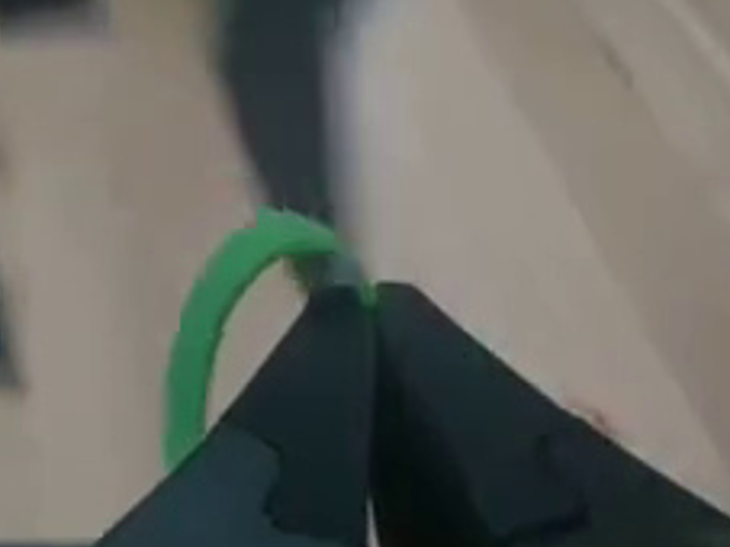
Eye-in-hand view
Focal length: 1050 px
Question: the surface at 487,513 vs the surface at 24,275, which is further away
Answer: surface at 24,275

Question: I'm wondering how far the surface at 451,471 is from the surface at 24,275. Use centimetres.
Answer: 41.5

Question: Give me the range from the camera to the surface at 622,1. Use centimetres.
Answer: 50.8

